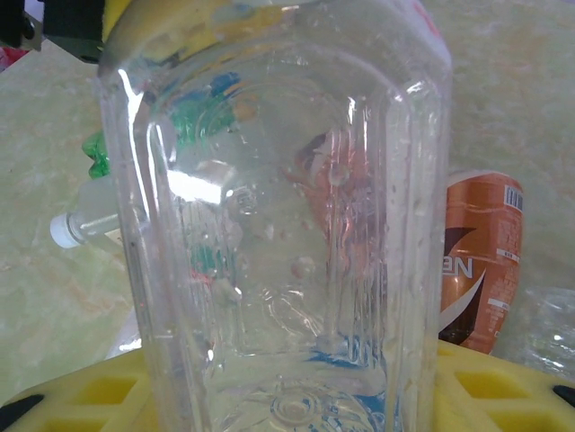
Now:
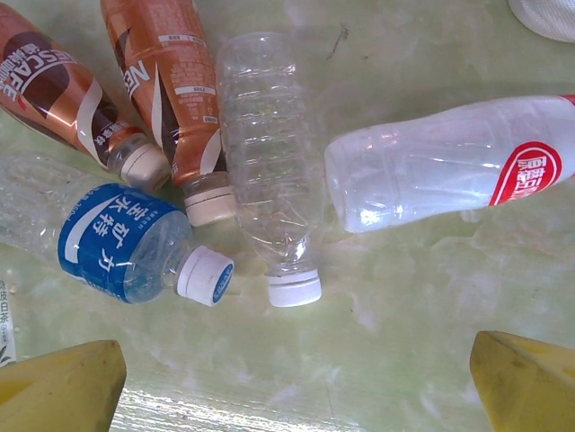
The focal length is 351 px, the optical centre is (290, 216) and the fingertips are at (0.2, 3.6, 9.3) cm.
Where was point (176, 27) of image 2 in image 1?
[512, 246]
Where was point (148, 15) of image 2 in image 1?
[496, 227]
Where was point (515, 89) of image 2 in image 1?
out of view
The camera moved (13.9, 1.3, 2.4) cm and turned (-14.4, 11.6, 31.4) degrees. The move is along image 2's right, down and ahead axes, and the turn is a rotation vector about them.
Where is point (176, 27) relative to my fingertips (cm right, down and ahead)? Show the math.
In image 1: (512, 246)
Lens distortion: small
Without the rotation = (512, 246) rotated by (14.4, -11.6, -31.4) degrees = (395, 66)
Shift in x = 395 - 176 = 219 px
Pixels from centre = 395 - 290 = 105 px
Depth = (focal length * move right - pixels from centre * move ahead) / shift = (351 * 13.9 - 105 * 2.4) / 219 = (4878.9 - 252) / 219 = 4626.9 / 219 = 21.1 cm
Right of the camera = (x - centre x) * depth / focal length = (176 - 290) * 21.1 / 351 = -6.9 cm
Down from the camera = (y - centre y) * depth / focal length = (27 - 216) * 21.1 / 351 = -11.4 cm
From the fingertips = (right, down, depth) - fingertips = (-6.9, -11.4, 21.1) - (0.2, 3.6, 9.3) = (-7.1, -15.0, 11.8) cm
Between the fingers? no
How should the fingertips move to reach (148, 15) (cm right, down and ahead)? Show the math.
In image 1: (496, 227)
Lens distortion: small
Without the rotation = (496, 227) rotated by (14.4, -11.6, -31.4) degrees = (375, 56)
Shift in x = 375 - 148 = 227 px
Pixels from centre = 375 - 290 = 85 px
Depth = (focal length * move right - pixels from centre * move ahead) / shift = (351 * 13.9 - 85 * 2.4) / 227 = (4878.9 - 204) / 227 = 4674.9 / 227 = 20.6 cm
Right of the camera = (x - centre x) * depth / focal length = (148 - 290) * 20.6 / 351 = -8.3 cm
Down from the camera = (y - centre y) * depth / focal length = (15 - 216) * 20.6 / 351 = -11.8 cm
From the fingertips = (right, down, depth) - fingertips = (-8.3, -11.8, 20.6) - (0.2, 3.6, 9.3) = (-8.5, -15.4, 11.3) cm
Between the fingers? no
